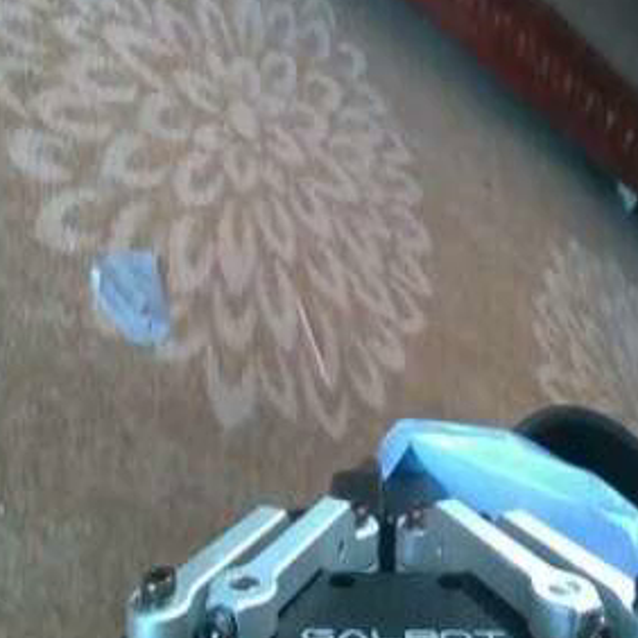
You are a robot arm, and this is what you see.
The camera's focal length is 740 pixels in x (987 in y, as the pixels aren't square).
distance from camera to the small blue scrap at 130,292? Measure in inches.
Approximately 19.9 inches.

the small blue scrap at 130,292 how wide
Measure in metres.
Approximately 0.047 metres.

